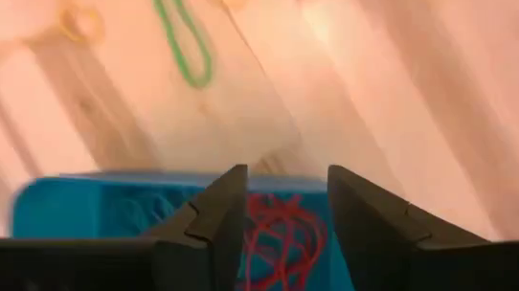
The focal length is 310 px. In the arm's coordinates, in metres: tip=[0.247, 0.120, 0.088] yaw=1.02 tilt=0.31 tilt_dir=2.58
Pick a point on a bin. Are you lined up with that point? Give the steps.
Bin: at (105, 209)
Spot straight below the gripper: (275, 142)
Offset right in the image ≈ -0.118 m
Offset up in the image ≈ -0.045 m
Image right, in the arm's axes = (cos(yaw), sin(yaw)) = (cos(1.02), sin(1.02)) = (0.523, 0.852)
Image up, in the arm's axes = (-sin(yaw), cos(yaw)) = (-0.852, 0.523)
Move = offset right × image right + offset up × image up = -0.118 × (0.523, 0.852) + (-0.045) × (-0.852, 0.523) = (-0.023, -0.124) m
Goal = tip + move = (0.247, 0.120) + (-0.023, -0.124) = (0.224, -0.004) m
Length of the move = √((-0.023)² + (-0.124)²) = 0.126 m
Lined up (within 0.02 m)? 0.126 ≥ 0.02, so no
